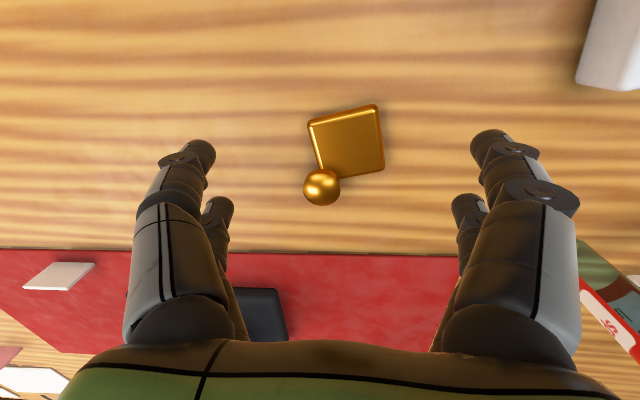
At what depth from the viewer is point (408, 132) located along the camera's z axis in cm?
30.4

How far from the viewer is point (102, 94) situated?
0.305m

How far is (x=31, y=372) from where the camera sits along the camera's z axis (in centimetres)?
87.8

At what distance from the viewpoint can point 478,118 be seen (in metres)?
0.289

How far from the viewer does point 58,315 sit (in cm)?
61.7

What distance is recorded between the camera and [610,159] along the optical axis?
0.304 m

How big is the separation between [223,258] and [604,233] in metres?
0.549

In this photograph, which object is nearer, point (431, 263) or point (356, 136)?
point (356, 136)

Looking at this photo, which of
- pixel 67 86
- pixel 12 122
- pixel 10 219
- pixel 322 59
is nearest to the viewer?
pixel 322 59

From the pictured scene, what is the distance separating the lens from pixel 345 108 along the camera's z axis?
0.962ft

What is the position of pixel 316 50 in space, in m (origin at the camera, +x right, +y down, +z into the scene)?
(-0.004, -0.164, 0.262)

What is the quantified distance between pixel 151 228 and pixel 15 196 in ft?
1.958

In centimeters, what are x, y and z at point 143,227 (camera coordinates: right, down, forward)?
(-4.9, 0.8, 6.6)

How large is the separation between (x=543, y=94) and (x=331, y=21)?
0.823 ft

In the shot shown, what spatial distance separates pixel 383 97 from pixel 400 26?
0.069 meters

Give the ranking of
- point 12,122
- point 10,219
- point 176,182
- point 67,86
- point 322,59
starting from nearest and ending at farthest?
1. point 176,182
2. point 322,59
3. point 67,86
4. point 12,122
5. point 10,219

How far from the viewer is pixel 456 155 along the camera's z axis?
316 millimetres

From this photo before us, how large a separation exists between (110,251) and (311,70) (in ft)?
1.659

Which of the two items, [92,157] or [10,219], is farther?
[10,219]

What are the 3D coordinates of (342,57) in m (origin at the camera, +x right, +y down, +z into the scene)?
(0.025, -0.158, 0.264)

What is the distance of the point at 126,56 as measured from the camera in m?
0.279

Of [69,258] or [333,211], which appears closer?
[333,211]

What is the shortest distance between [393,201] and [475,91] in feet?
0.554
